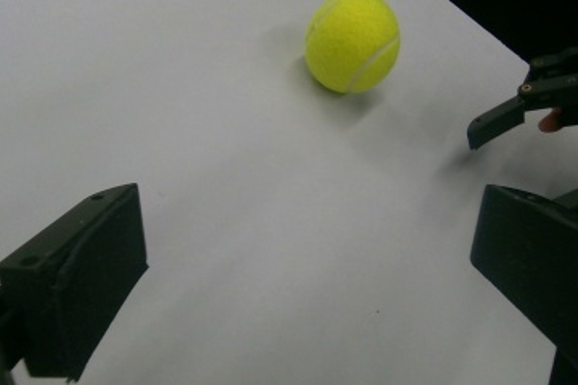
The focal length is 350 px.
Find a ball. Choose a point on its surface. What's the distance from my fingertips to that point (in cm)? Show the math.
Where the fingertips would meet: pixel (303, 212), depth ~ 11.2 cm
Ball: pixel (350, 44), depth ~ 22.0 cm
Forward = object depth - fingertip depth = 22.0 - 11.2 = 10.8 cm
Right of the fingertips ~ 4.1 cm
Down from the fingertips ~ -10.1 cm
Total distance = sqrt(forward**2 + right**2 + down**2) = sqrt(10.8**2 + 4.1**2 + (-10.1)**2) = 15.3 cm
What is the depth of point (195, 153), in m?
0.209
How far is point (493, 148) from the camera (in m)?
0.299
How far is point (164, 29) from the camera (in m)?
0.244
